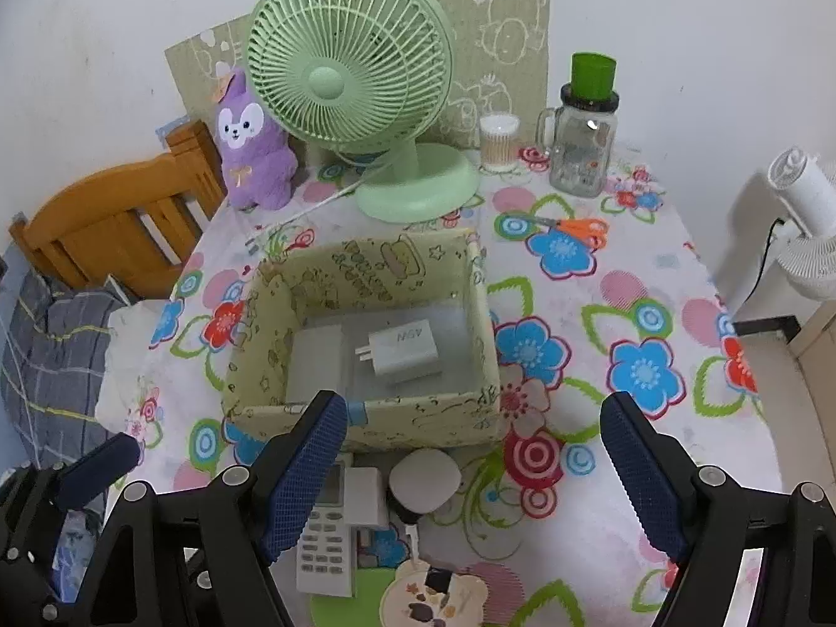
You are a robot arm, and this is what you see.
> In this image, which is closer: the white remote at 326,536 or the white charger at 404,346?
The white remote.
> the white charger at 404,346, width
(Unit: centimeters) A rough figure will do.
6 centimeters.
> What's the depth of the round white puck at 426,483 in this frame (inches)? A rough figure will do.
10 inches.
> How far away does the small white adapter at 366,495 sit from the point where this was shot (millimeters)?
245 millimeters.
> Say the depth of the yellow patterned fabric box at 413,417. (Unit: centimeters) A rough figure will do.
23 centimeters.
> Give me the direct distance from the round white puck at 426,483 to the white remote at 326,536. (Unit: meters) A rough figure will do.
0.09 meters.
